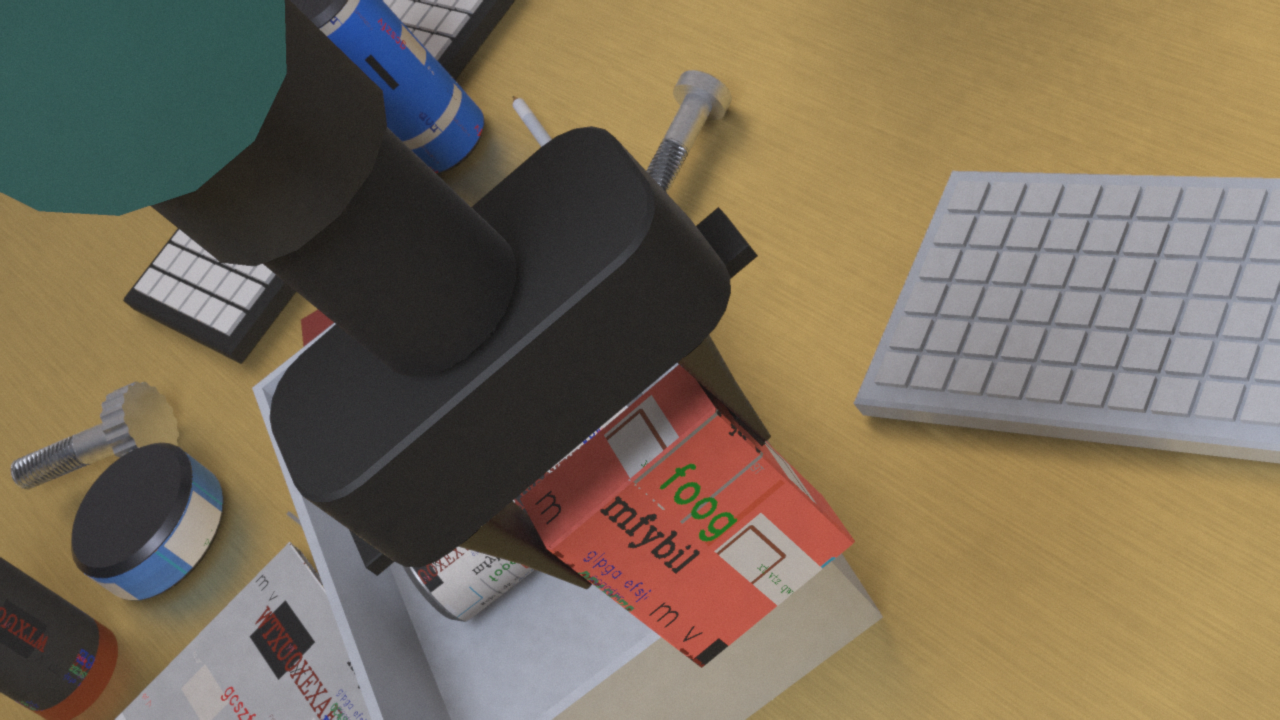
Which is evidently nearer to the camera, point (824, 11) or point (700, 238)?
point (700, 238)

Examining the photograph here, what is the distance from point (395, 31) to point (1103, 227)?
1.426 ft

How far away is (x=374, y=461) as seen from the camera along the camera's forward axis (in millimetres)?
493

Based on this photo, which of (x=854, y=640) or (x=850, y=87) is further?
(x=850, y=87)

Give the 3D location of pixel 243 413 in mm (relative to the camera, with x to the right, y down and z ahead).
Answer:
(-227, 31, 1164)

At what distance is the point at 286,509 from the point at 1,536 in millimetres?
231

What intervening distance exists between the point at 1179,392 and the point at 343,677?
1.387 feet

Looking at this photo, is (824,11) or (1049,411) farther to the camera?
(824,11)

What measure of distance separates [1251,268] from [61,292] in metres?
0.809

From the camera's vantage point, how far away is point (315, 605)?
102.7 centimetres

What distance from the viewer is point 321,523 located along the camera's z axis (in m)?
0.975

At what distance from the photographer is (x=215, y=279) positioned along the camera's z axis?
4.015 ft

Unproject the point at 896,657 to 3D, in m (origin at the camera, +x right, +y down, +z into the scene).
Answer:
(0.106, 0.123, 0.840)

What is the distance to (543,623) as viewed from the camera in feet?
3.113

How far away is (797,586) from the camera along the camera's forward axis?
1.991ft

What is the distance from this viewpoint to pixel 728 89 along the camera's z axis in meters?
1.076

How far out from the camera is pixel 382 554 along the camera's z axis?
0.535 m
